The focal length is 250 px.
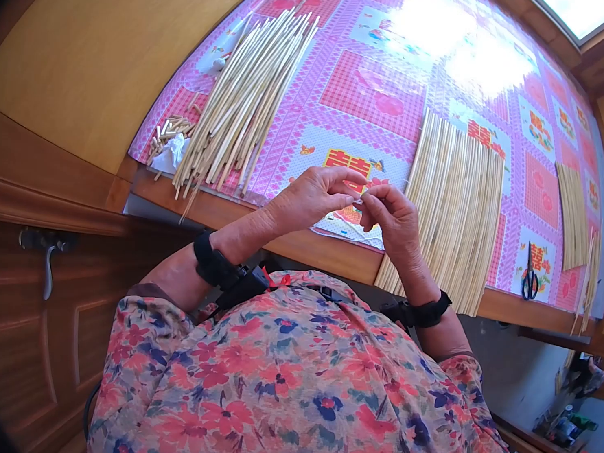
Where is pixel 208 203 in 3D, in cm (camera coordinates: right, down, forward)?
(-21.8, -5.3, 55.2)

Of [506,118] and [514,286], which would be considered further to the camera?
[506,118]

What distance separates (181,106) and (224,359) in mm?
634

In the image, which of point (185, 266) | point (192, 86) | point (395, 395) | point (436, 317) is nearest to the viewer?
point (395, 395)

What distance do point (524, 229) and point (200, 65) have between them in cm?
115.4

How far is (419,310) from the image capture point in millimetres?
313

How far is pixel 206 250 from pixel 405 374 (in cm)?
24.2

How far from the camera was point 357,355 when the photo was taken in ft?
0.683

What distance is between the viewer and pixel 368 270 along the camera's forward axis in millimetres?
557

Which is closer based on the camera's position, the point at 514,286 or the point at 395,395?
the point at 395,395

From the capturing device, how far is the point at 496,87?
0.660 metres

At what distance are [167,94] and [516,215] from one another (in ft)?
3.633

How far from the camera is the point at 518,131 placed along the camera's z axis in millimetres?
649

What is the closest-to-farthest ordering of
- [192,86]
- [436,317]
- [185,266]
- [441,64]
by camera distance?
[185,266] < [436,317] < [192,86] < [441,64]

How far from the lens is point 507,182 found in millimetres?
616

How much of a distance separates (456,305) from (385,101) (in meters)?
0.594

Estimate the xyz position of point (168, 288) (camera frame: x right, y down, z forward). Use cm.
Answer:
(-15.5, 7.2, 25.5)

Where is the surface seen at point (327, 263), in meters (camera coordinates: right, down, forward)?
(0.058, 0.084, 0.562)

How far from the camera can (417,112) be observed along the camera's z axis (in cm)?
61.7

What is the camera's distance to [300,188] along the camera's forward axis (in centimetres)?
28.3

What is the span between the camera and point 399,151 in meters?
0.599

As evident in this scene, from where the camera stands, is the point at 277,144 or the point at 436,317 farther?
the point at 277,144

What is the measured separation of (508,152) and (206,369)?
0.996 m
